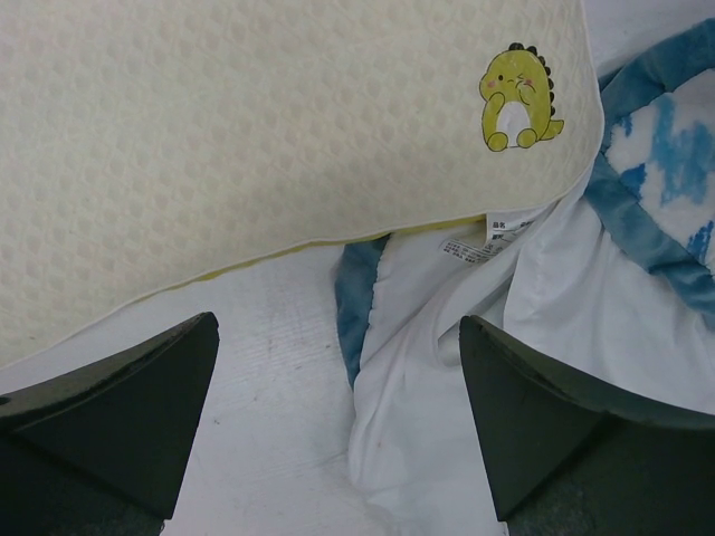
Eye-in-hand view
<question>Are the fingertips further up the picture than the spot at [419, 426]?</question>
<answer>Yes.</answer>
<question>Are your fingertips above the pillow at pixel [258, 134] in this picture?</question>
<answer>No.</answer>
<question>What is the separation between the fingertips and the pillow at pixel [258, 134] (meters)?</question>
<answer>Looks like 0.155 m.</answer>
